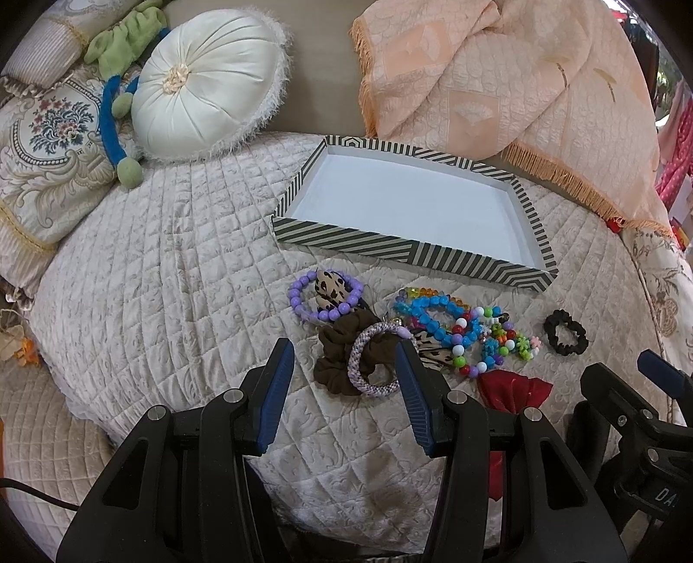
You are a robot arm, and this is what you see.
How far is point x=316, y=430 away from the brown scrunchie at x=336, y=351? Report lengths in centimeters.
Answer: 6.4 cm
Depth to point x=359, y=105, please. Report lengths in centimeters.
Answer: 46.4 cm
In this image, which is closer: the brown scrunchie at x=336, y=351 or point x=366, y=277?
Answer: the brown scrunchie at x=336, y=351
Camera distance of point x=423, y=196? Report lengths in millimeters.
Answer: 351 mm
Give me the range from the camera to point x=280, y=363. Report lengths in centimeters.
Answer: 9.8 cm
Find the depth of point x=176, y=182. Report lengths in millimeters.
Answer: 384 mm
